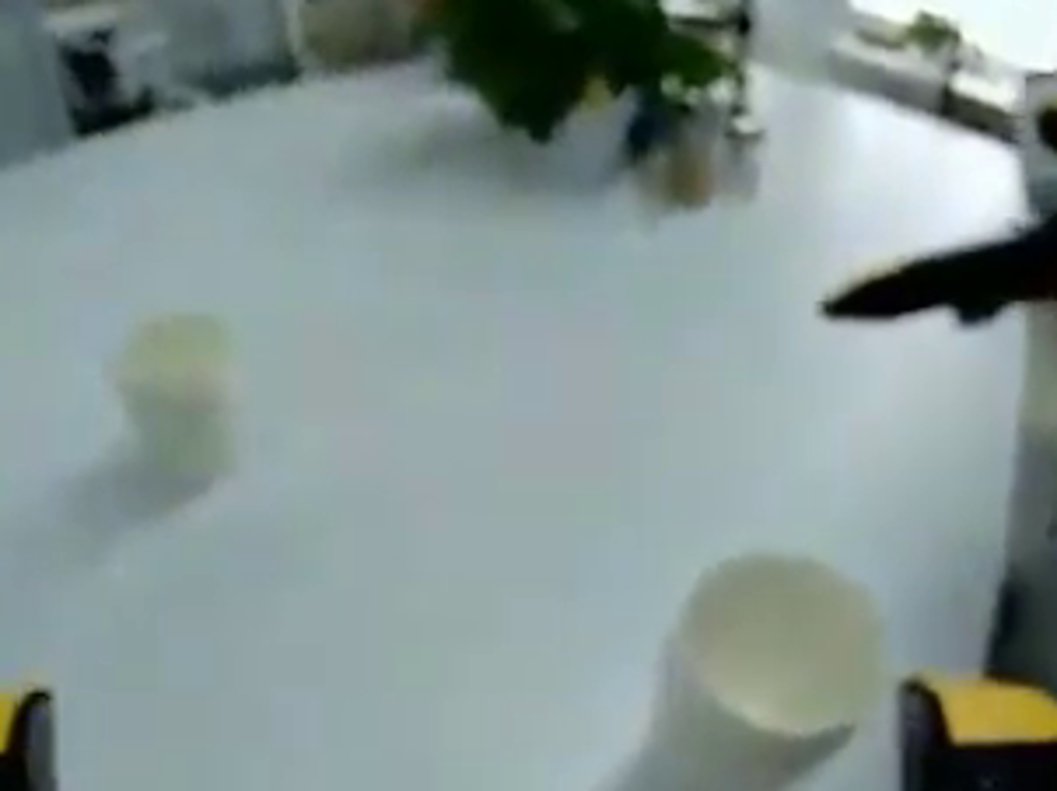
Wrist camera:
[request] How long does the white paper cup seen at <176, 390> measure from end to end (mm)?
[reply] 91 mm or so.
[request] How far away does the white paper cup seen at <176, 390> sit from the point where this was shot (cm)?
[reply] That's 36.7 cm.
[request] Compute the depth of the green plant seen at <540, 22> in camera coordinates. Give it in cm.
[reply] About 71.6 cm from the camera.
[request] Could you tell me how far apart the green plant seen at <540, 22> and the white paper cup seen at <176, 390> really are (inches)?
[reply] Straight line: 22.2 in.
